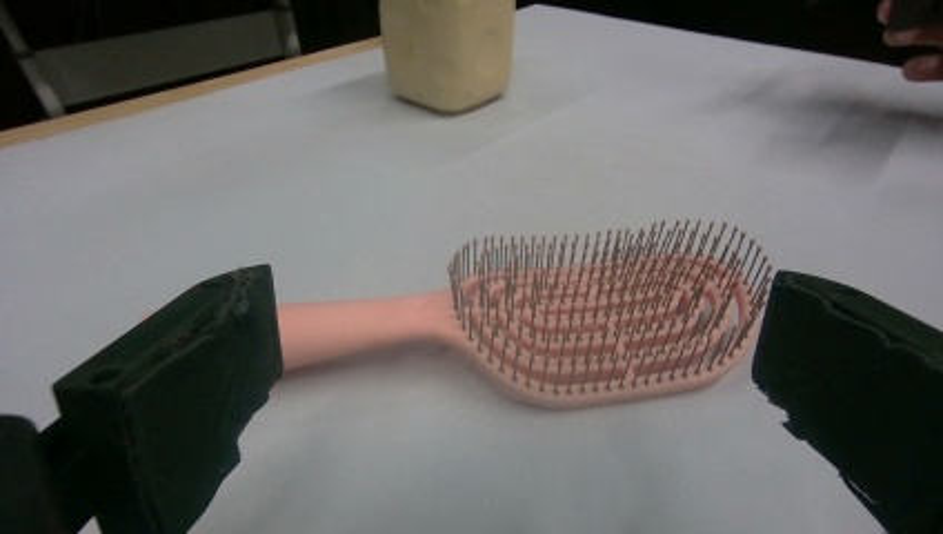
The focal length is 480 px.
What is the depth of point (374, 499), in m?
0.147
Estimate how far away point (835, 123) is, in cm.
36.6
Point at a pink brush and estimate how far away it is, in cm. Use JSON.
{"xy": [603, 317], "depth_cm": 18.9}
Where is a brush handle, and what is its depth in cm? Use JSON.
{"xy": [328, 330], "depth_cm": 16.9}
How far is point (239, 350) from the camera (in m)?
0.071
